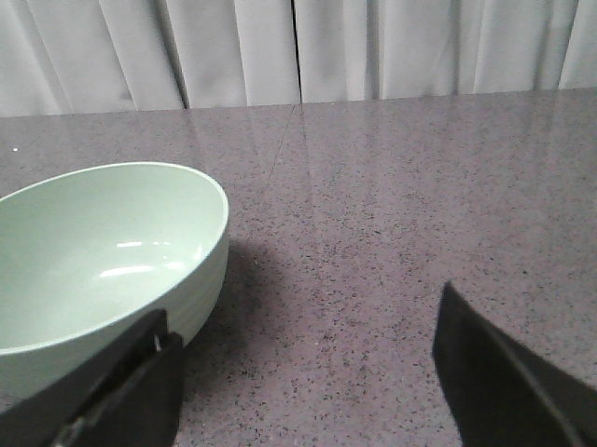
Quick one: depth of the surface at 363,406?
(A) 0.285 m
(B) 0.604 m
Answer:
(A) 0.285 m
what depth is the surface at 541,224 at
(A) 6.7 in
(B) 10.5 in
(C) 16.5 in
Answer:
(C) 16.5 in
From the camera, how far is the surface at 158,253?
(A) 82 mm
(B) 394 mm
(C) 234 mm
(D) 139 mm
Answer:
(B) 394 mm
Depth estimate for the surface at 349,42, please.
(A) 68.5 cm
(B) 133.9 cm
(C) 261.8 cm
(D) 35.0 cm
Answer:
(A) 68.5 cm
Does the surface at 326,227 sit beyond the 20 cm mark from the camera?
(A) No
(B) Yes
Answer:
(B) Yes
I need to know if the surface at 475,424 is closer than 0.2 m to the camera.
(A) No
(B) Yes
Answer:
(B) Yes
